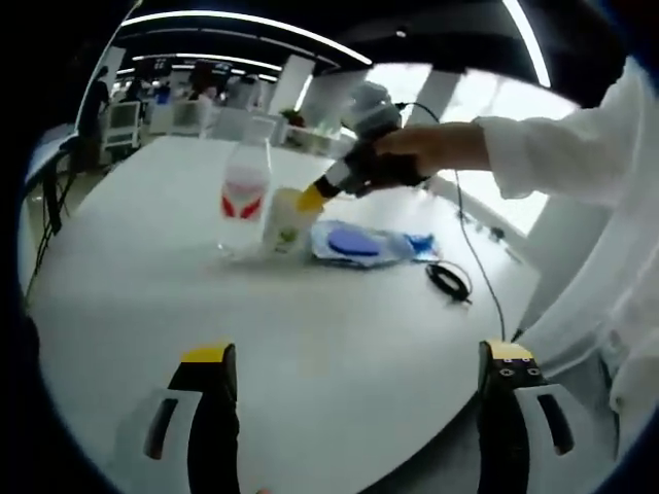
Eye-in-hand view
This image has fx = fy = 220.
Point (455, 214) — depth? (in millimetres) 1337 mm from the camera.
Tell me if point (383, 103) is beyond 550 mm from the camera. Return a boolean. false
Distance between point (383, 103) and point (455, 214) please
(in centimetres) It's about 129.9 cm.
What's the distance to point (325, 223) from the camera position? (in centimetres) 42.8 cm.
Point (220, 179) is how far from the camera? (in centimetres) It's roughly 44.4 cm from the lens.
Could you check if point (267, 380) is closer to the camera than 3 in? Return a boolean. false
